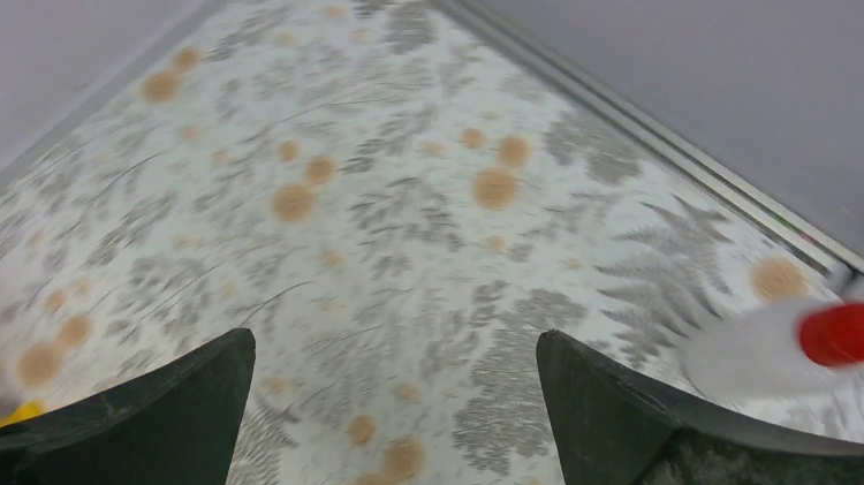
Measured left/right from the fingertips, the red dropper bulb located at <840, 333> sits 23 cm right.
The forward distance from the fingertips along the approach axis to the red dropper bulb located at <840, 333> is 6 cm.
